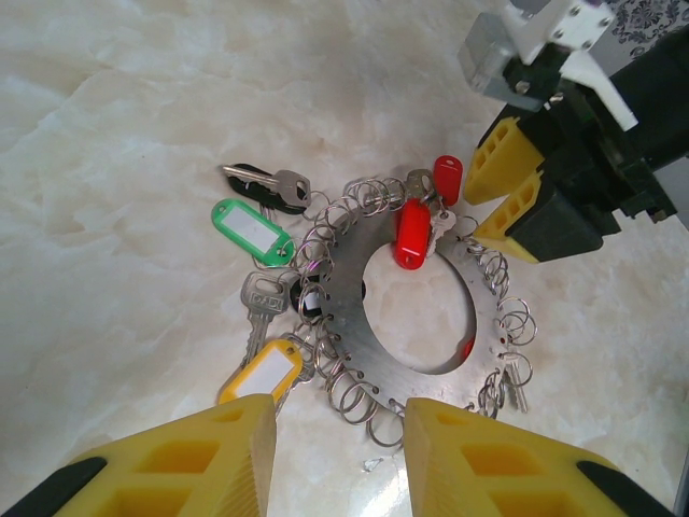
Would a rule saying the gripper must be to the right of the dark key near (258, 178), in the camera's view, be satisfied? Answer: Yes
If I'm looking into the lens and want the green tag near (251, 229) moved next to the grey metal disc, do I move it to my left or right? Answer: Left
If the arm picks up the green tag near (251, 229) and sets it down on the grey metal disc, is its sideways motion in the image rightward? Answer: Yes
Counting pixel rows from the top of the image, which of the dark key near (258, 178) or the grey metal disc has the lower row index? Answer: The dark key
